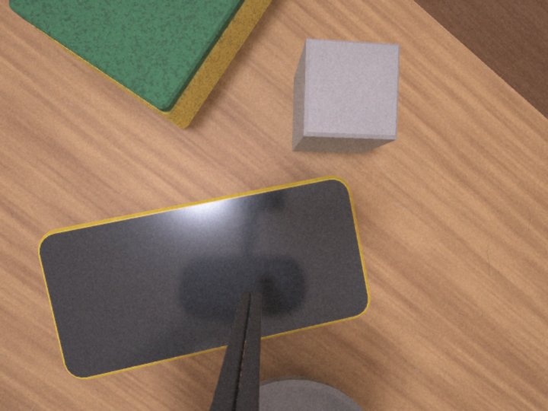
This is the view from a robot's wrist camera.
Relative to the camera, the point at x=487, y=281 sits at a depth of 15.0 cm.
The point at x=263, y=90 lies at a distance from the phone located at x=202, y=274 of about 9.6 cm.
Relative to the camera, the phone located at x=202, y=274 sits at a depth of 13.1 cm.
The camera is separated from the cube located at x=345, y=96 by 10.4 cm.
